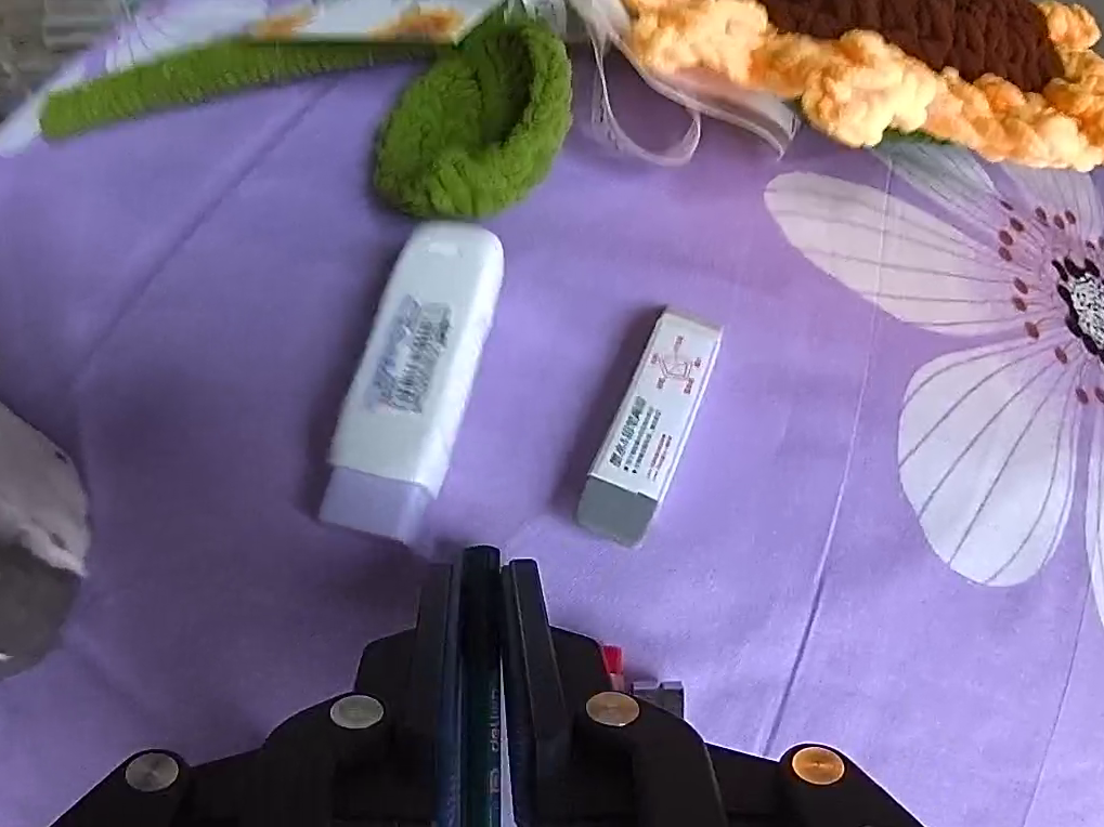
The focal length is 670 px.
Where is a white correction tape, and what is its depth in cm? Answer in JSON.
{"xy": [412, 373], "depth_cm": 14.2}
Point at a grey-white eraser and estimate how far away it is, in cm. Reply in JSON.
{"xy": [649, 427], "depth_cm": 13.9}
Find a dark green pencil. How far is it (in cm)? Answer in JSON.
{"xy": [479, 804], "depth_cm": 10.5}
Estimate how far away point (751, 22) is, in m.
0.151
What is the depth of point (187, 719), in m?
0.122
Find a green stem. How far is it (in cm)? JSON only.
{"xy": [180, 86], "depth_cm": 22.1}
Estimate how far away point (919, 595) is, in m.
0.123
